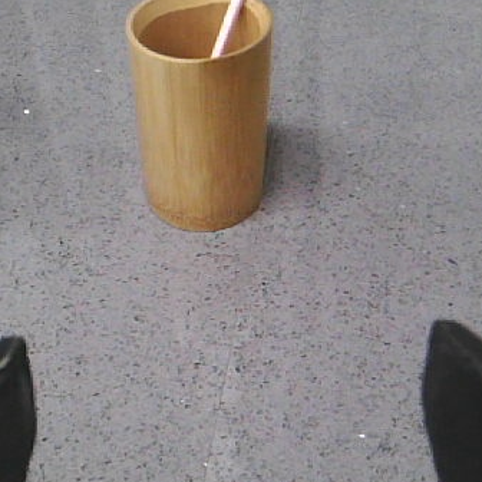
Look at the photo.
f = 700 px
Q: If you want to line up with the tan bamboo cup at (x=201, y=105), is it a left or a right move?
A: For the tan bamboo cup at (x=201, y=105), it's left.
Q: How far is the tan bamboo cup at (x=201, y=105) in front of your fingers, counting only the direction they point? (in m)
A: Still 0.268 m.
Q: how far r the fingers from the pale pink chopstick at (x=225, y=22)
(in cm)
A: Close to 32.0 cm.
